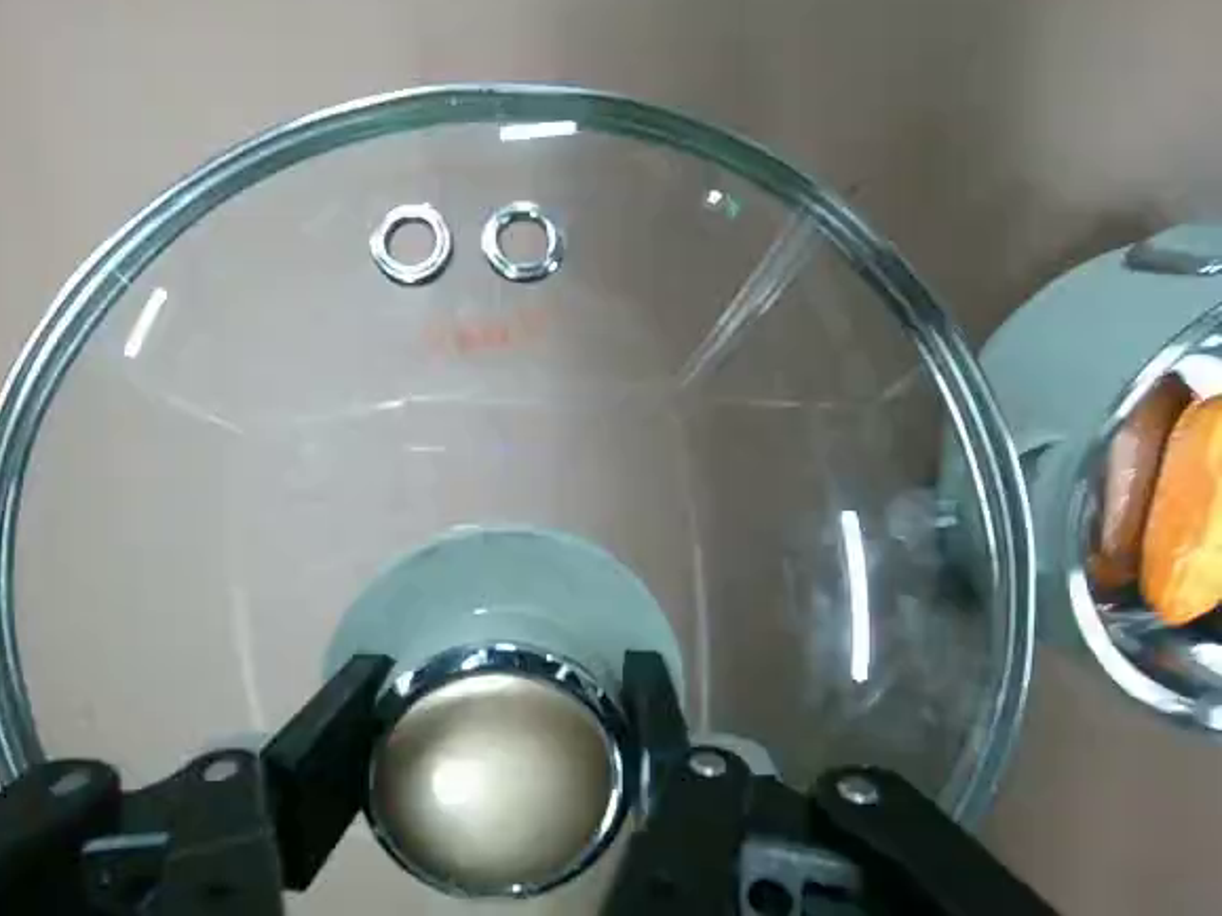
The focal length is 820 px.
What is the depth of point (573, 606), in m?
0.150
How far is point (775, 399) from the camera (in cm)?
21.6
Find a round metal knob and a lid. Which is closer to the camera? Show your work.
Round metal knob: pixel (497, 773), depth ≈ 12.9 cm
Lid: pixel (535, 323), depth ≈ 21.6 cm
Depths: 12.9 < 21.6
Closer to the camera: round metal knob
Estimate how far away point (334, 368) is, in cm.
21.5
